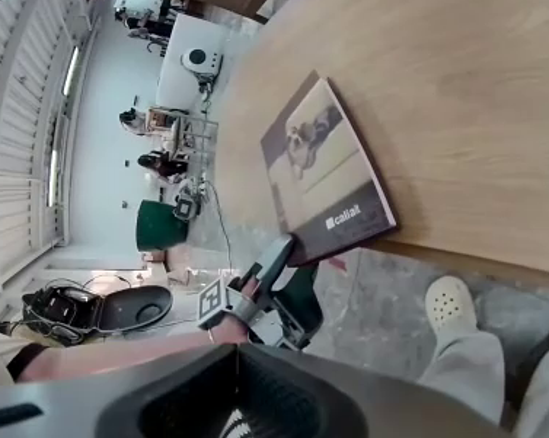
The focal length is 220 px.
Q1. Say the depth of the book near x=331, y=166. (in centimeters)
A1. approx. 28 cm

